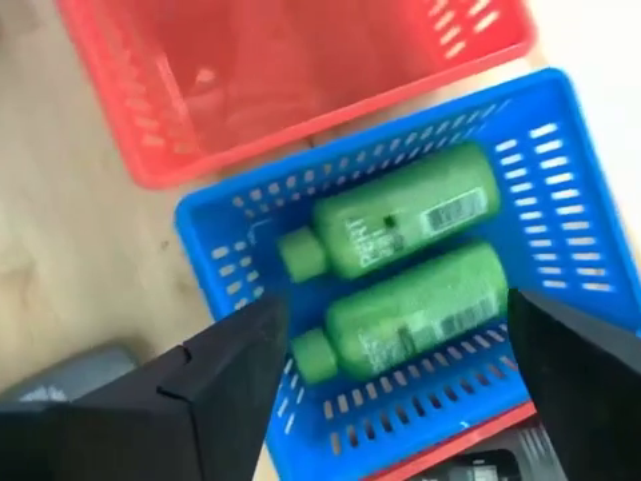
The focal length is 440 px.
Does the end effector need a leftward or rightward shift to align with the blue basket at x=582, y=254?
a) right
b) left
a
how much further does the gripper need to advance to be level with the blue basket at x=582, y=254
a) 7.7 centimetres
b) 3.0 centimetres
c) 4.8 centimetres
d) 12.4 centimetres
a
